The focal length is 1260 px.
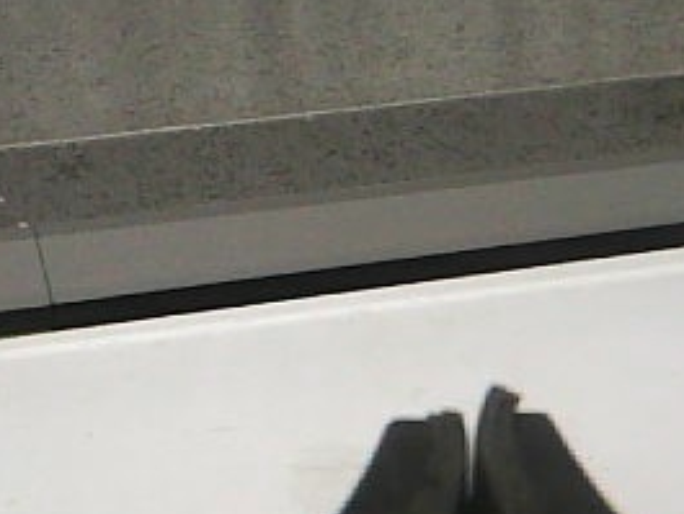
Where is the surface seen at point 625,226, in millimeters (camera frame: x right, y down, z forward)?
(139, -15, 610)

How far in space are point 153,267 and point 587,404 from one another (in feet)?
0.690

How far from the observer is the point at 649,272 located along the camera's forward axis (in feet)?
1.947

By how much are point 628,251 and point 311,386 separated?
0.181m

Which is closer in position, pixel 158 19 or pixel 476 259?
pixel 476 259

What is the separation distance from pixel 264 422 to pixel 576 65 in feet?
0.697

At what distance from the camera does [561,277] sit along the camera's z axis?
0.596 meters

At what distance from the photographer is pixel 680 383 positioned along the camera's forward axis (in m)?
0.520

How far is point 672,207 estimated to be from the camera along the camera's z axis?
60.8 cm

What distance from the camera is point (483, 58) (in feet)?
1.930

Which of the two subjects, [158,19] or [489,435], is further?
[158,19]

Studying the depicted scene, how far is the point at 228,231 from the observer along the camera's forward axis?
58.7 centimetres

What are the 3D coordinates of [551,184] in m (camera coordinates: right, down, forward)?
(0.099, -0.034, 0.592)

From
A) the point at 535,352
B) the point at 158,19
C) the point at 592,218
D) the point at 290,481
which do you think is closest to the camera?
the point at 290,481

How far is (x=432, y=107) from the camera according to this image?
21.86 inches

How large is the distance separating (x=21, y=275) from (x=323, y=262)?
0.445 feet

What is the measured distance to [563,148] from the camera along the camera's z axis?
570 millimetres

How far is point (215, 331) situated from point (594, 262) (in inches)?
7.20

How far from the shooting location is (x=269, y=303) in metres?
0.601

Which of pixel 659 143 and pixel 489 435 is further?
pixel 659 143

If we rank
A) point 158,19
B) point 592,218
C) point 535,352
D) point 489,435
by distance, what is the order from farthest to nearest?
point 158,19 → point 592,218 → point 535,352 → point 489,435

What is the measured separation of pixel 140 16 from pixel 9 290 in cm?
16.8

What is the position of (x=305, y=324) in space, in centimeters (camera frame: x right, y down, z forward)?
(-1.6, 3.1, 58.3)
